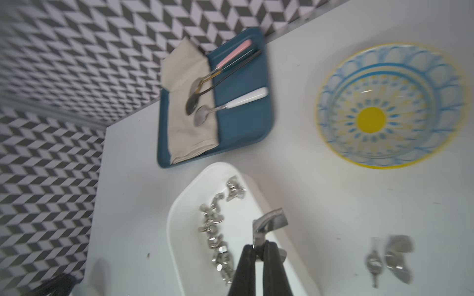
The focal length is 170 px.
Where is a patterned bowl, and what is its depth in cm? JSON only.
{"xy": [390, 105], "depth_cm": 19.2}
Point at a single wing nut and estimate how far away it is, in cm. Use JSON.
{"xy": [269, 225], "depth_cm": 9.8}
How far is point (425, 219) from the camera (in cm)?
16.9
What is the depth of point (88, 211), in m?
0.565
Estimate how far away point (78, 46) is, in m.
0.361
